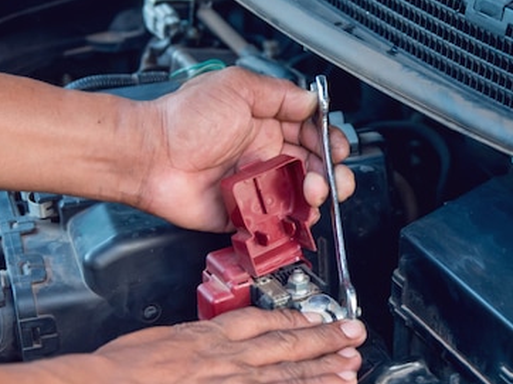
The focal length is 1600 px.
> how long the silver wrench seen at column 335, row 194 in real life
Use m.
0.162
> For a 0.032 m opening, is the red battery terminal cover seen at column 257, row 233 narrow enough?
No
> What is the maximum extent of the red battery terminal cover seen at column 257, row 233? Use m.
0.119
